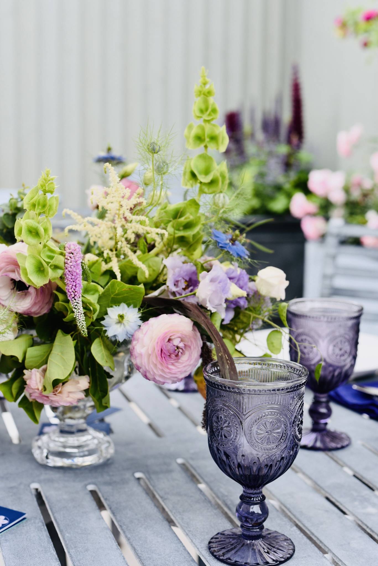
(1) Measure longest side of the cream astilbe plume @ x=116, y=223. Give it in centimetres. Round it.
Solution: 12 cm
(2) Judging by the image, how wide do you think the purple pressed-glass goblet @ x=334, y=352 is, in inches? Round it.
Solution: 3 in
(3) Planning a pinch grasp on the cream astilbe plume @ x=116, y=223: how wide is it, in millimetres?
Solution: 79 mm
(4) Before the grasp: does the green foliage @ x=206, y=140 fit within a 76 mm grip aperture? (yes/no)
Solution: yes
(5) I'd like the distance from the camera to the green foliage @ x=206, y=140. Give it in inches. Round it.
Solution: 39 in
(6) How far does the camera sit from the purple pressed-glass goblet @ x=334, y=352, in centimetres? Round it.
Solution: 107 cm
